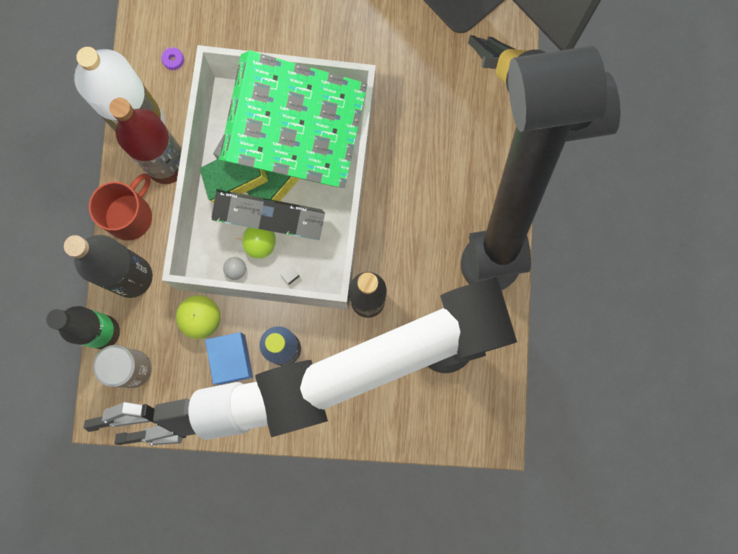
Query: how far away is the can at pixel (x=122, y=367) from the camera in this shot
[A] 0.33 m
[B] 1.41 m
[C] 0.54 m
[D] 0.87 m
Result: [B] 1.41 m
Query: How far does the camera sit from the sponge at pixel (x=230, y=177)?
[A] 0.97 m
[B] 1.47 m
Result: [B] 1.47 m
Query: Tell me which of the spot at pixel (x=695, y=81) and the spot at pixel (x=285, y=228) is more distant from the lens.
[A] the spot at pixel (x=285, y=228)
[B] the spot at pixel (x=695, y=81)
Result: [B] the spot at pixel (x=695, y=81)
